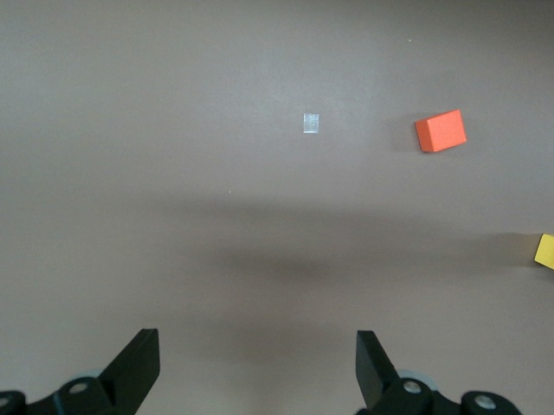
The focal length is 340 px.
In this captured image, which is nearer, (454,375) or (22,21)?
(22,21)

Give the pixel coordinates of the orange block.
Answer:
(440, 130)

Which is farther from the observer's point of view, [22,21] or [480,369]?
[480,369]

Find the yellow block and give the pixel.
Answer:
[545,250]

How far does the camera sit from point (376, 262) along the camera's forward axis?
576 millimetres

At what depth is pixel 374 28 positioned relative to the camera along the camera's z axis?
500 mm

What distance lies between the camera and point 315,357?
2.025 feet

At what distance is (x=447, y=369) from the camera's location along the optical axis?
0.615 meters

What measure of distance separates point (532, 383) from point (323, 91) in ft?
2.143

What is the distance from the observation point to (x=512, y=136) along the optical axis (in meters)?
0.528

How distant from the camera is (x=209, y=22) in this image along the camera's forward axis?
0.504 m

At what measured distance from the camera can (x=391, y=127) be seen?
530 millimetres

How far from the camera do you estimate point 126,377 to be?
119mm

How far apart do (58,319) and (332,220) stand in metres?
0.534

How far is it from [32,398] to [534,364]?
3.124 ft

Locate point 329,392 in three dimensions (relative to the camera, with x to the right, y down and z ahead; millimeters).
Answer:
(94, 343, 632)

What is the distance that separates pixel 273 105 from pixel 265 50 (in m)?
0.081

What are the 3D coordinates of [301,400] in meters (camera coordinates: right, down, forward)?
(0.042, 0.363, 0.637)
